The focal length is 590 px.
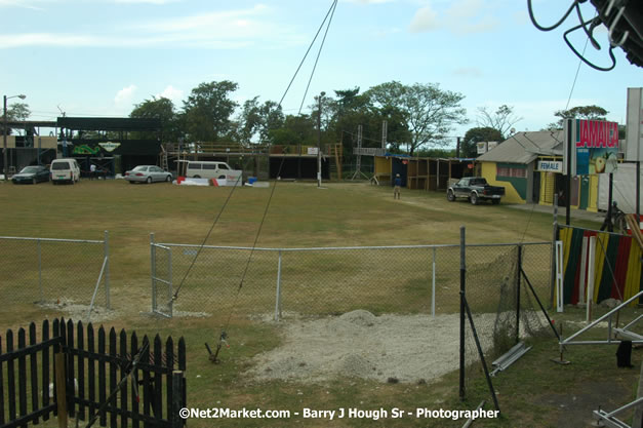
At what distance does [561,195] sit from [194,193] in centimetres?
2354

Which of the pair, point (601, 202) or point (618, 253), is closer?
point (618, 253)

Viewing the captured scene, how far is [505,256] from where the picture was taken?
9.23m

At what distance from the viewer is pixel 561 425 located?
235 inches

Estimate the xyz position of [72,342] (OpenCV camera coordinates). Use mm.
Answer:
(-2466, 1269, 5820)

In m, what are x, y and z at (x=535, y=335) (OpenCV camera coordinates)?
(3.30, 1.86, 9.06)

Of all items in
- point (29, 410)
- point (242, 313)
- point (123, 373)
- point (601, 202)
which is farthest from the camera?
point (601, 202)

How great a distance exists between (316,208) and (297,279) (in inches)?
696

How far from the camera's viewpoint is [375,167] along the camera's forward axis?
61.7 m

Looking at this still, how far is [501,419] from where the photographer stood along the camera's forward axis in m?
6.14

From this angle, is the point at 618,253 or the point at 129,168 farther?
the point at 129,168

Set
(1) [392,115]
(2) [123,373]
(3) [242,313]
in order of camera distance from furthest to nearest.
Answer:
1. (1) [392,115]
2. (3) [242,313]
3. (2) [123,373]

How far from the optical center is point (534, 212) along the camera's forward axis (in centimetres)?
3117

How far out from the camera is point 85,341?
29.8 feet

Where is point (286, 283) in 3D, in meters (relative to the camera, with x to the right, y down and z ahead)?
(-0.78, 1.57, 13.22)

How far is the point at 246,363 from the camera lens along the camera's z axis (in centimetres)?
817

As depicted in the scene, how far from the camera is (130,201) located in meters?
32.6

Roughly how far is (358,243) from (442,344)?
36.4ft

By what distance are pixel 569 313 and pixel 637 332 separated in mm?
1808

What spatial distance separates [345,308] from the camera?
1126cm

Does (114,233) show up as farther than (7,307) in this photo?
Yes

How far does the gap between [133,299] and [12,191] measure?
1217 inches

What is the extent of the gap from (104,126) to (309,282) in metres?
51.9
